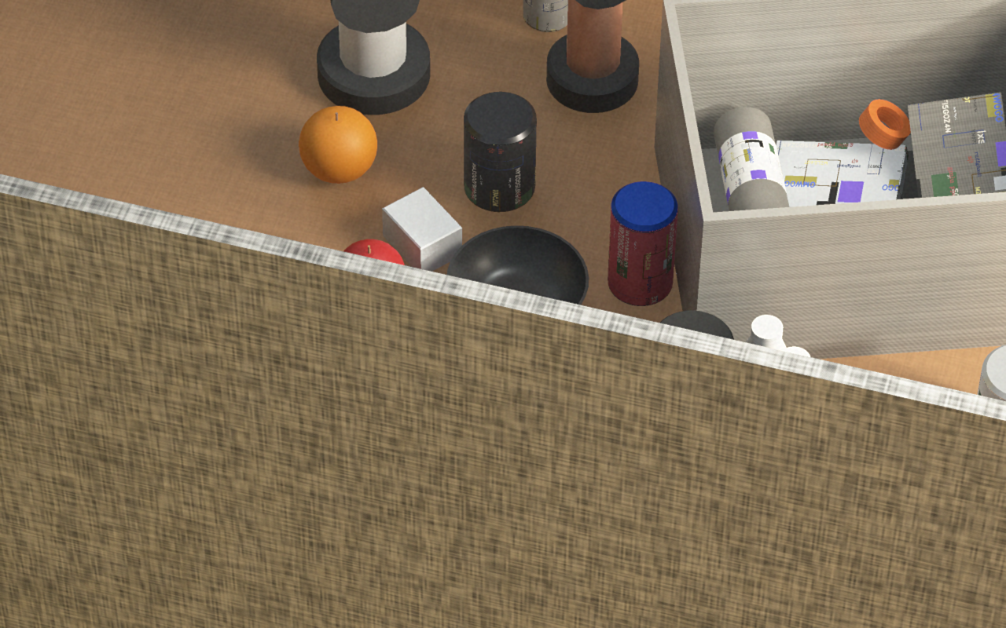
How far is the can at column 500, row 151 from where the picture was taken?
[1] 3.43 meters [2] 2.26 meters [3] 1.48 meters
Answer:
[1] 3.43 meters
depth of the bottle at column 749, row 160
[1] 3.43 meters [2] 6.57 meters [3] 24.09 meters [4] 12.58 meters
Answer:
[1] 3.43 meters
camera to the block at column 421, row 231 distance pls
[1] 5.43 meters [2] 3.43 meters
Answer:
[2] 3.43 meters
